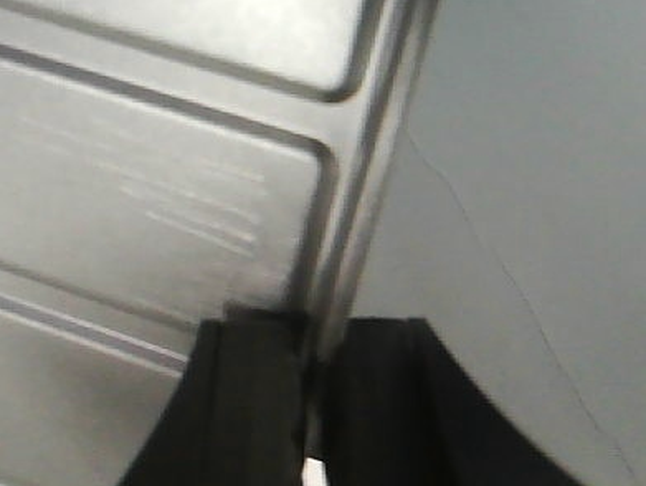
Measured from the camera, the tray at pixel (58, 32) is 5 inches away.
Between the point at (403, 341) and the point at (15, 432), the one that comes first in depth is the point at (403, 341).
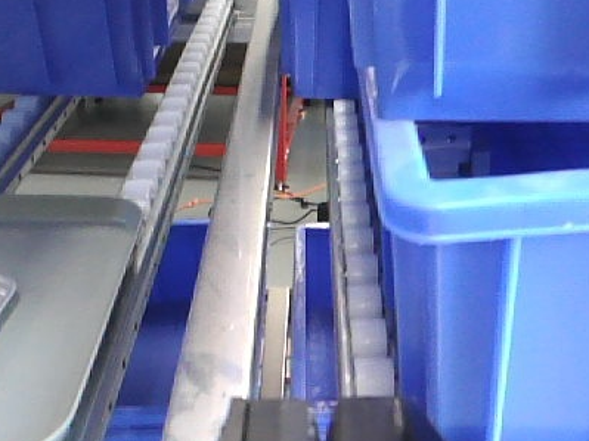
Measured from the camera, the point at (30, 118) is 30 inches away.
Between the point at (138, 185) and the grey tray at pixel (65, 275), the one that comes first in depth is the grey tray at pixel (65, 275).
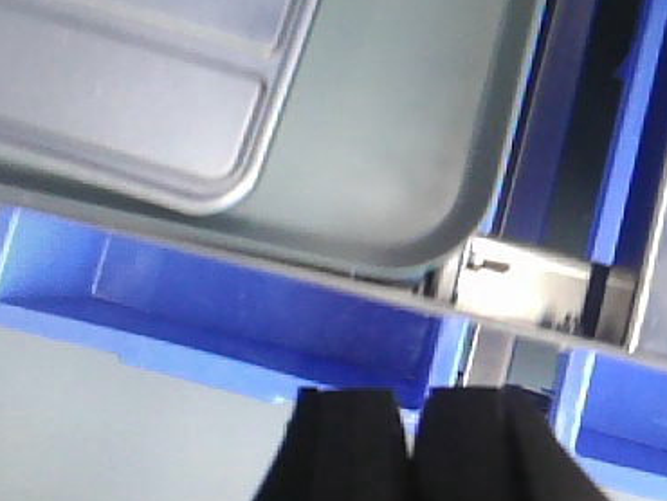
Measured from the camera, the grey floor at pixel (42, 455) is 38 inches away.
Between the point at (18, 170) and the point at (132, 458), the one that comes first in depth is the point at (18, 170).
